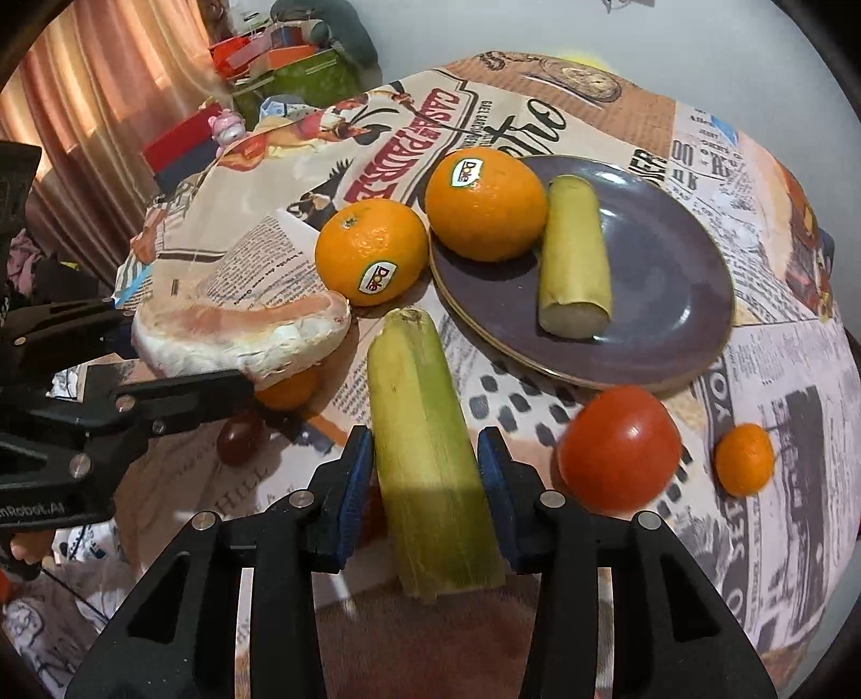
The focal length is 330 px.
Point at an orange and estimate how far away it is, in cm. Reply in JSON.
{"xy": [372, 248], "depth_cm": 14.8}
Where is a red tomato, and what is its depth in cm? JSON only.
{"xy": [620, 450], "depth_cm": 8.8}
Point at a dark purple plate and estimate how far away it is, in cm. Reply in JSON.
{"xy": [674, 299], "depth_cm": 14.9}
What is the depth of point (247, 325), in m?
0.118
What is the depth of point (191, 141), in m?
0.619
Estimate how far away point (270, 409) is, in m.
0.149
